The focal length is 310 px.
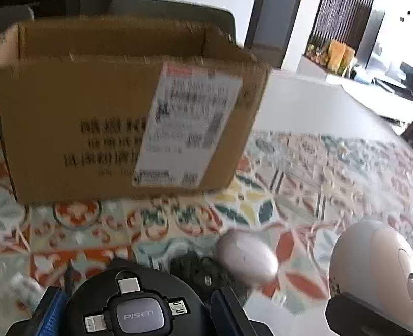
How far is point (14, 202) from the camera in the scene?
0.898 ft

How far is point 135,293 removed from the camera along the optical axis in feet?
0.34

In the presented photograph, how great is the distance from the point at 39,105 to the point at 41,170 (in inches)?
2.62

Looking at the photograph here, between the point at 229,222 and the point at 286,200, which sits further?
the point at 286,200

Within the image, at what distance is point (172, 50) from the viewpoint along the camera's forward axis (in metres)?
0.38

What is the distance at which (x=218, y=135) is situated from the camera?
302 millimetres

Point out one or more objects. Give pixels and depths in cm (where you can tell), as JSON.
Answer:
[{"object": "round black PISEN cable reel", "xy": [139, 329]}, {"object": "open cardboard box", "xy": [126, 107], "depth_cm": 24.9}]

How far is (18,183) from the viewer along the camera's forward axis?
0.829 feet

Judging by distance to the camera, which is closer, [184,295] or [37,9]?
[184,295]

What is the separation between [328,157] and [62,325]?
0.50 m

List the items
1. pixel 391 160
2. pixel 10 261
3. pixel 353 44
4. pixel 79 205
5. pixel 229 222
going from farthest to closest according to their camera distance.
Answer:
1. pixel 353 44
2. pixel 391 160
3. pixel 229 222
4. pixel 79 205
5. pixel 10 261

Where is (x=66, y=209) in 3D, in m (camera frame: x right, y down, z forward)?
(-0.137, 0.040, 0.285)

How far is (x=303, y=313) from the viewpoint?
0.26 meters

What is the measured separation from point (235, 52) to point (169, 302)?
28.5cm

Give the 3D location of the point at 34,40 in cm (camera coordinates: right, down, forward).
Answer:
(-18.6, -15.5, 30.1)

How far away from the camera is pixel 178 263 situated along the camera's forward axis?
0.25m

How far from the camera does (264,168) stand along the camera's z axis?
0.42m

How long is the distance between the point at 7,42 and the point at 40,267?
21.0cm
